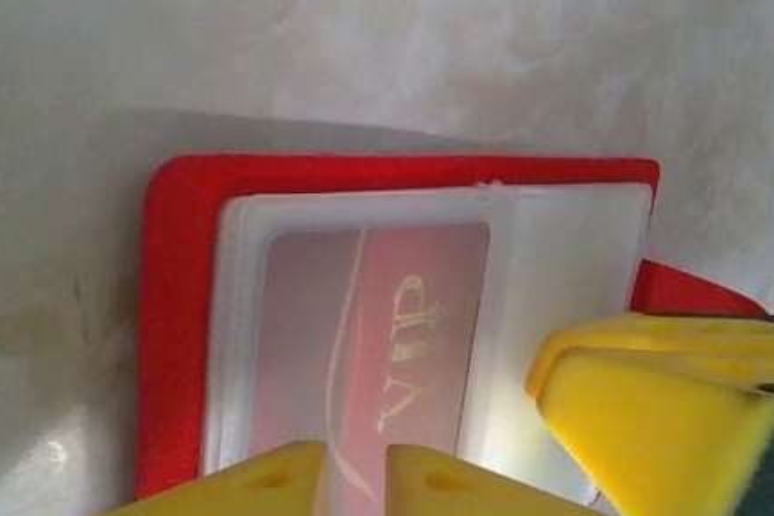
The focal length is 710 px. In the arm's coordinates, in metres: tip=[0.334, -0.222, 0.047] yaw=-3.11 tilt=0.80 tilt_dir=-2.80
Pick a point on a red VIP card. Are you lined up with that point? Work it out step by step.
Red VIP card: at (369, 312)
Where the gripper would land if lowered vertically: (254, 415)
Offset right in the image ≈ 0.024 m
Offset up in the image ≈ 0.011 m
Image right, in the arm's axes = (cos(yaw), sin(yaw)) = (cos(-3.11), sin(-3.11)) = (-1.000, -0.032)
Image up, in the arm's axes = (-sin(yaw), cos(yaw)) = (0.032, -1.000)
Move = offset right × image right + offset up × image up = 0.024 × (-1.000, -0.032) + 0.011 × (0.032, -1.000) = (-0.024, -0.012) m
Target = tip + move = (0.334, -0.222) + (-0.024, -0.012) = (0.310, -0.234) m
Distance to move = √((-0.024)² + (-0.012)²) = 0.027 m
Lined up (within 0.02 m)? 0.027 ≥ 0.02, so no
